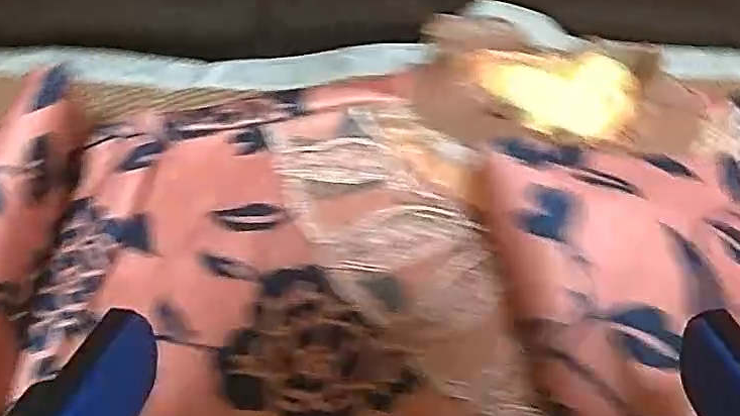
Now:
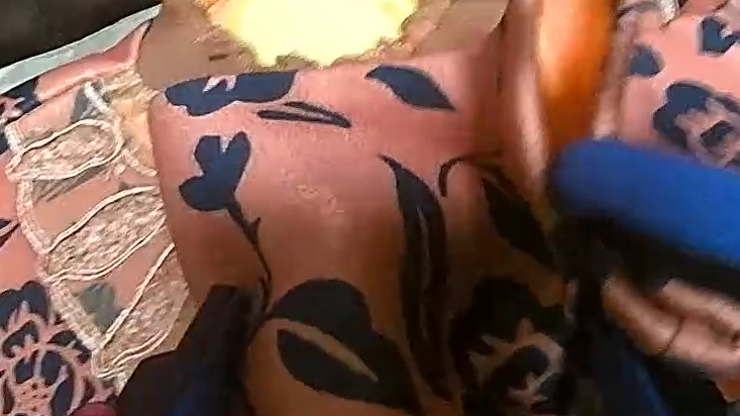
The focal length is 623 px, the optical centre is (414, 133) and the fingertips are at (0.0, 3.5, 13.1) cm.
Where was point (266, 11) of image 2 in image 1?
[524, 84]
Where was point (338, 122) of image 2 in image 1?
[639, 190]
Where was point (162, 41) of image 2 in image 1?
[444, 91]
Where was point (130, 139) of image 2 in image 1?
[408, 165]
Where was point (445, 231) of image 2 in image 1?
[720, 285]
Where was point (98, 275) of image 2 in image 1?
[383, 269]
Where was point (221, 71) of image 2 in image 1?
[514, 130]
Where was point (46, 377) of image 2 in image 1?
[329, 346]
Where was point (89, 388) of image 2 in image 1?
[378, 359]
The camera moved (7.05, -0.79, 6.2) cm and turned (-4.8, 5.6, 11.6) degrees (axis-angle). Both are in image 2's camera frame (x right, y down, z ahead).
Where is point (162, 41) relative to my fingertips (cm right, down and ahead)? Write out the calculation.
Match in image 1: (444, 91)
Lens distortion: too large to triangulate
Depth ≈ 22.0 cm
Right of the camera ≈ -9.5 cm
Down from the camera ≈ -3.4 cm
From the fingertips = (right, down, depth) − fingertips = (-9.5, -3.4, 22.0) − (0.0, 3.5, 13.1) = (-9.5, -6.9, 8.9) cm
Would closing now pinch that exact spot? no
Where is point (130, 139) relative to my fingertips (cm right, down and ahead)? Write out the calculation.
Match in image 1: (408, 165)
Lens distortion: too large to triangulate
Depth ≈ 20.3 cm
Right of the camera ≈ -10.0 cm
Down from the camera ≈ 0.2 cm
From the fingertips = (right, down, depth) − fingertips = (-10.0, 0.2, 20.3) − (0.0, 3.5, 13.1) = (-10.0, -3.3, 7.2) cm
Would closing now pinch that exact spot? no
